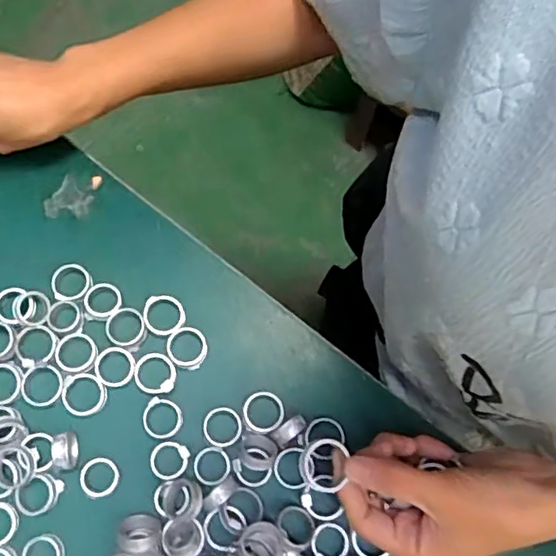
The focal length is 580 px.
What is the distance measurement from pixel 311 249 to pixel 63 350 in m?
0.849

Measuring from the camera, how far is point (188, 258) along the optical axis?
1.376 ft

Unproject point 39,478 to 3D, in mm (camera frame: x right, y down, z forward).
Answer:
(-153, 128, 364)

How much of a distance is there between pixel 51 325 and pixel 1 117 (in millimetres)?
141

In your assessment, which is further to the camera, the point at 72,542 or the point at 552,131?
the point at 72,542

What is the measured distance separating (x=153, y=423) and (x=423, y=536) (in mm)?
179

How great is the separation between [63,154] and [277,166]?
851 millimetres

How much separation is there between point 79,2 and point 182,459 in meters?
1.282

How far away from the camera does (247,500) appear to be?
0.382 m

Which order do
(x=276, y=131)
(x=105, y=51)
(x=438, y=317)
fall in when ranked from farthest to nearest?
(x=276, y=131)
(x=105, y=51)
(x=438, y=317)

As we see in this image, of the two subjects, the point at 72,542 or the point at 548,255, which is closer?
the point at 548,255

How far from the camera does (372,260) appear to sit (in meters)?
0.496

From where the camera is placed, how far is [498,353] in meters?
0.263

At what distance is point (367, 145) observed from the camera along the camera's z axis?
4.253ft

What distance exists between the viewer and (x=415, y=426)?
1.268ft

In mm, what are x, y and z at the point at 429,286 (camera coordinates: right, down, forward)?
(71, 4, 276)

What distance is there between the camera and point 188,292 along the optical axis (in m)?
0.408

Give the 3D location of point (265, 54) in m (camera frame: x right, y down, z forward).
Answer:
(-0.009, -0.164, 0.429)

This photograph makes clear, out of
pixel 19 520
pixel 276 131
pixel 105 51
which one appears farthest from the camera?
pixel 276 131

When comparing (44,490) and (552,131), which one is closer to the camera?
(552,131)

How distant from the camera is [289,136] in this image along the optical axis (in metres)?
1.262

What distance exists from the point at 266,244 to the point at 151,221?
0.773 meters

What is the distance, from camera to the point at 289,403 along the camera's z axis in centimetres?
39.1
